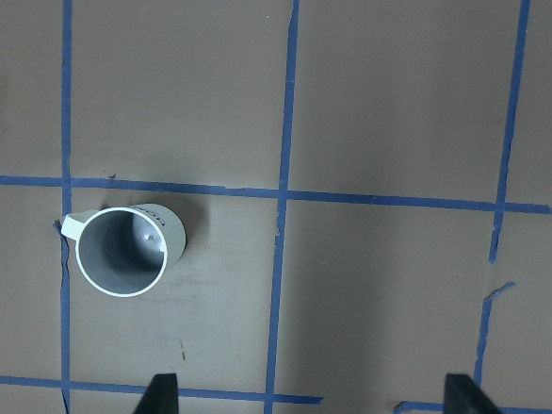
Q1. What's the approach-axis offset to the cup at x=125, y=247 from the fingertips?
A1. ~33.1 centimetres.

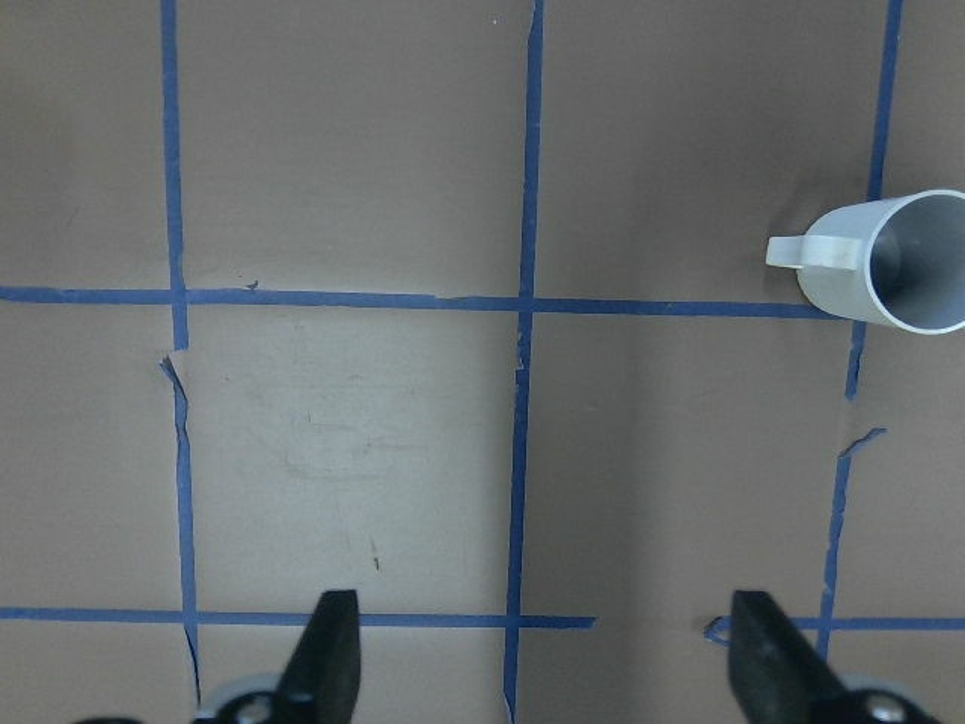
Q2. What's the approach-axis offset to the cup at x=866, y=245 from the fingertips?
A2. ~25.2 centimetres.

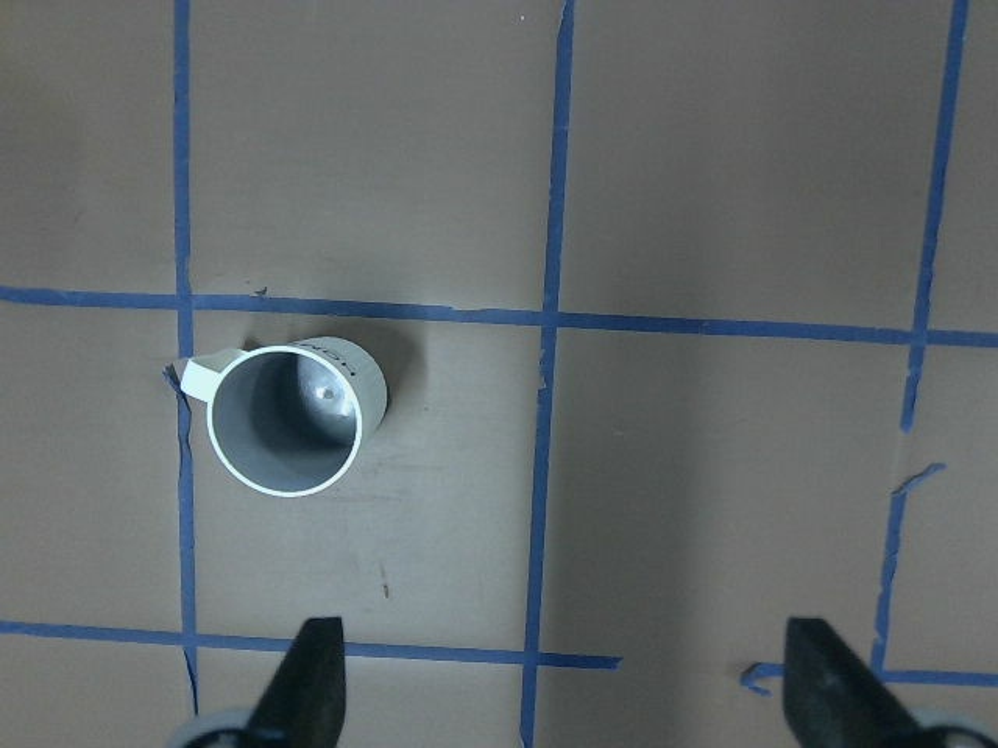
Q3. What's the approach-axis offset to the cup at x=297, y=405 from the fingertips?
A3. ~32.5 centimetres.

